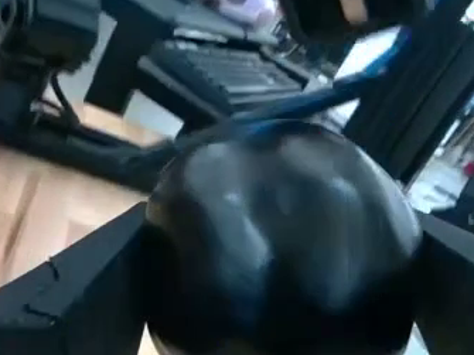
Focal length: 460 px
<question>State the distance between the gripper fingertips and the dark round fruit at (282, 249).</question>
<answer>The gap between the jaw tips and the dark round fruit at (282, 249) is about 35 millimetres.</answer>
